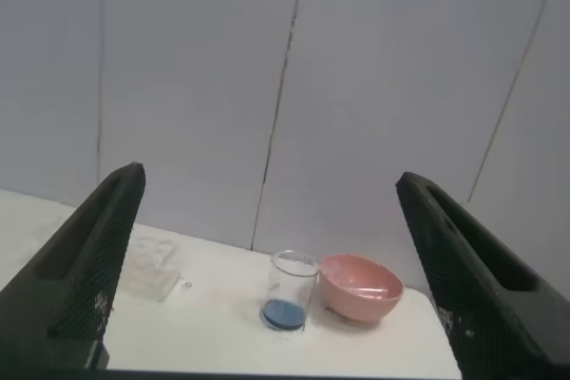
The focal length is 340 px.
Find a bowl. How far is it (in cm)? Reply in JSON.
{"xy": [361, 278], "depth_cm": 66.2}
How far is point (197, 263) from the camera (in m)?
0.708
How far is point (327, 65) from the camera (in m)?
0.643
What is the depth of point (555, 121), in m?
0.589
